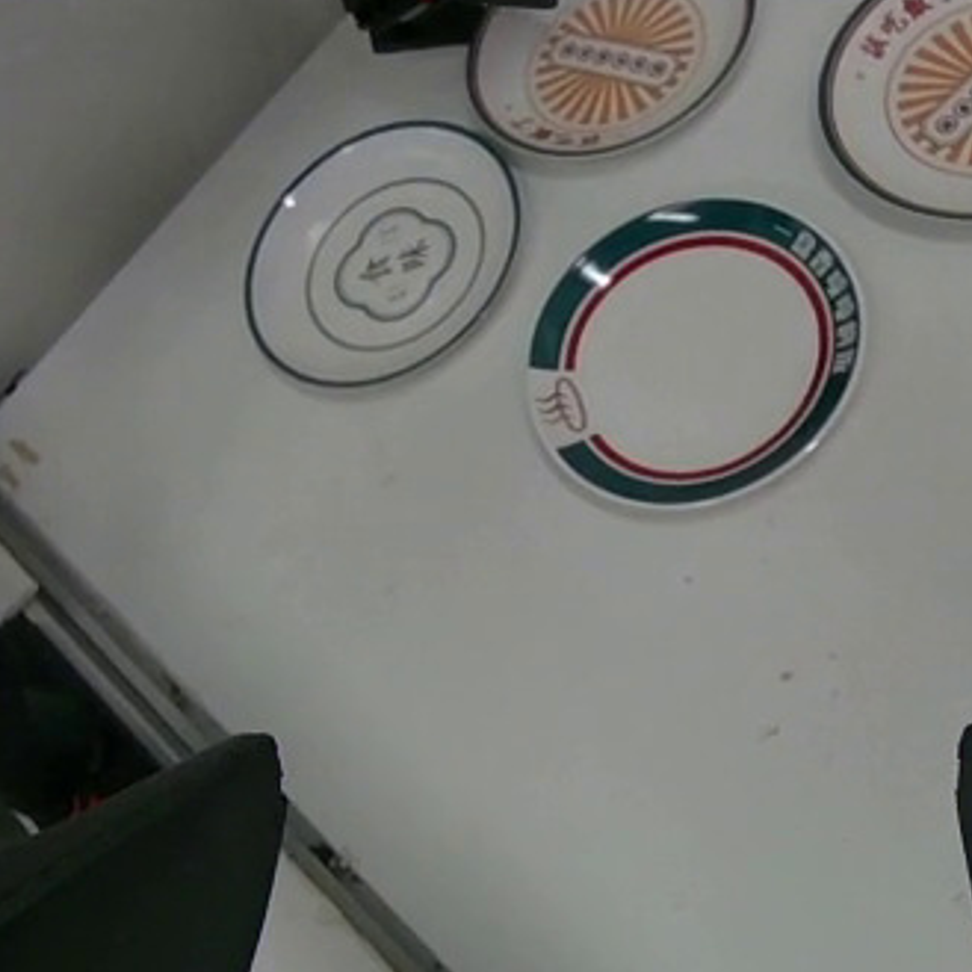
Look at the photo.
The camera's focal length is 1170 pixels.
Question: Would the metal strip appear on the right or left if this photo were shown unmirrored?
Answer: Left.

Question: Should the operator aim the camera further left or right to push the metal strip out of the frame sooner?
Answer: Right.

